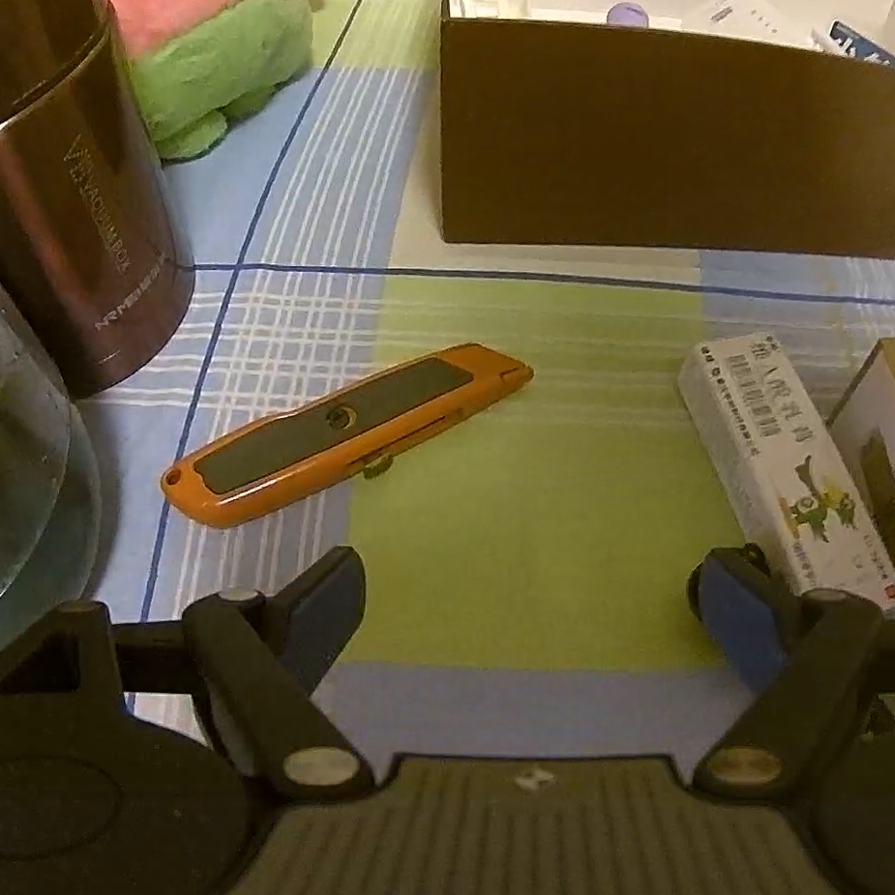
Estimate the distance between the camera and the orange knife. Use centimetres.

25.5 centimetres

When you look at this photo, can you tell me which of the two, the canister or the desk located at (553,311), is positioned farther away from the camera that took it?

the desk

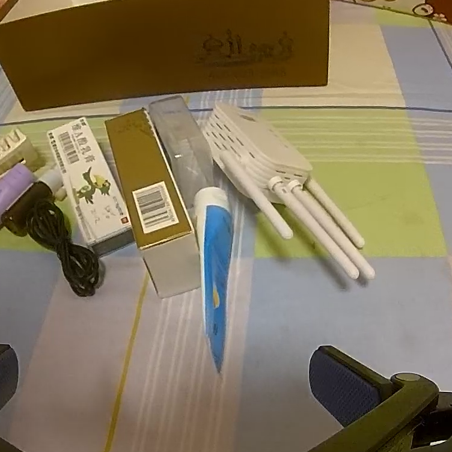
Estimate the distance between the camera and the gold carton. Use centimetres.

29.8 centimetres

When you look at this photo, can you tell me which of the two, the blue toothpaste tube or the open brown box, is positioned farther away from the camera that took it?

the open brown box

